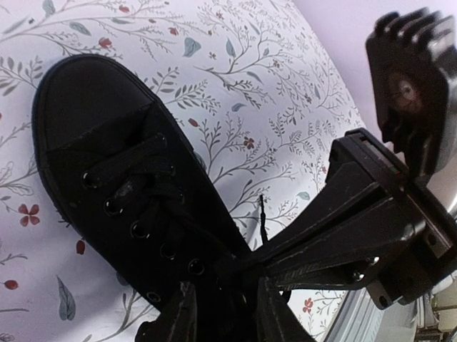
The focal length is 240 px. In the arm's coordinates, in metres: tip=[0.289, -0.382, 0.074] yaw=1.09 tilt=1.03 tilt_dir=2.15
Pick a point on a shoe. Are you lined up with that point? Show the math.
Shoe: at (123, 174)
Spot straight below the gripper: (203, 287)
Gap right in the image: about -0.043 m
Gap up in the image: about 0.048 m
Image right, in the arm's axes = (cos(yaw), sin(yaw)) = (cos(1.09), sin(1.09)) = (0.462, 0.887)
Image up, in the arm's axes = (-sin(yaw), cos(yaw)) = (-0.887, 0.462)
Move = gap right * image right + gap up * image up = -0.043 * (0.462, 0.887) + 0.048 * (-0.887, 0.462) = (-0.062, -0.016) m
Goal = tip + move = (0.289, -0.382) + (-0.062, -0.016) = (0.227, -0.398) m
Distance to move = sqrt((-0.062)^2 + (-0.016)^2) = 0.064 m
Lined up (within 0.02 m)? 0.064 >= 0.02, so no
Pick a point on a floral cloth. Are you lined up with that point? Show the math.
Floral cloth: at (240, 69)
Spot straight below the gripper: (203, 287)
Gap right in the image: about 0.069 m
Gap up in the image: about 0.218 m
Image right, in the arm's axes = (cos(yaw), sin(yaw)) = (cos(1.09), sin(1.09)) = (0.462, 0.887)
Image up, in the arm's axes = (-sin(yaw), cos(yaw)) = (-0.887, 0.462)
Move = gap right * image right + gap up * image up = 0.069 * (0.462, 0.887) + 0.218 * (-0.887, 0.462) = (-0.161, 0.162) m
Goal = tip + move = (0.289, -0.382) + (-0.161, 0.162) = (0.128, -0.220) m
Distance to move = sqrt((-0.161)^2 + 0.162^2) = 0.228 m
Lined up (within 0.02 m)? 0.228 >= 0.02, so no
